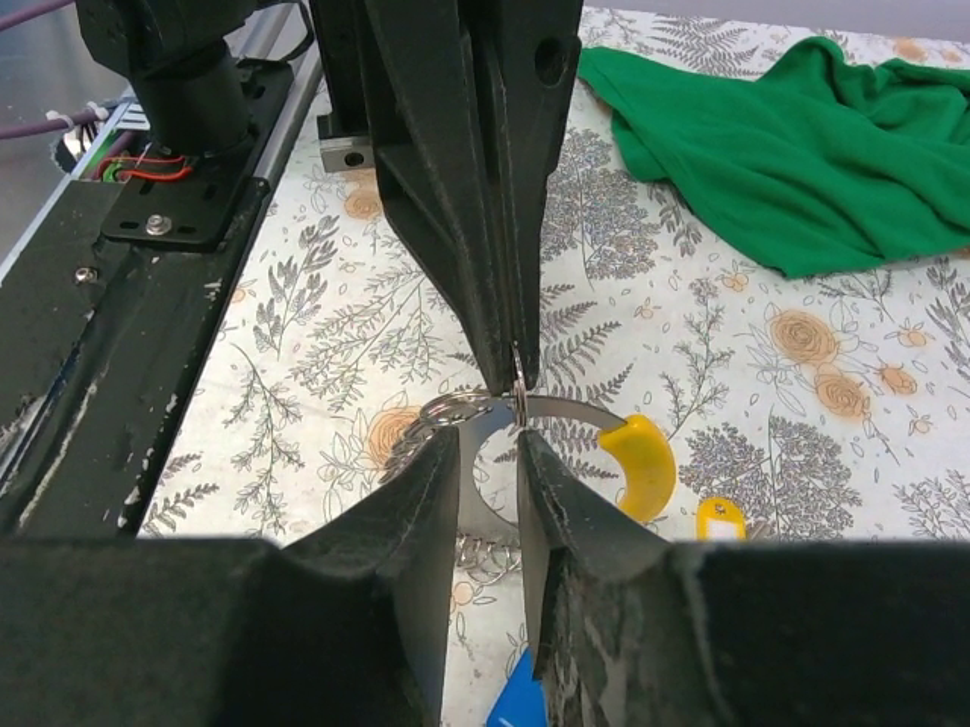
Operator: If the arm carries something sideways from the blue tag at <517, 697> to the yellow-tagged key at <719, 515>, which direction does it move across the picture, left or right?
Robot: right
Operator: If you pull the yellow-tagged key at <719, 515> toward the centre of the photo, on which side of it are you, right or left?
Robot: left
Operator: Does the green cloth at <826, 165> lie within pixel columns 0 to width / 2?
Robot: no
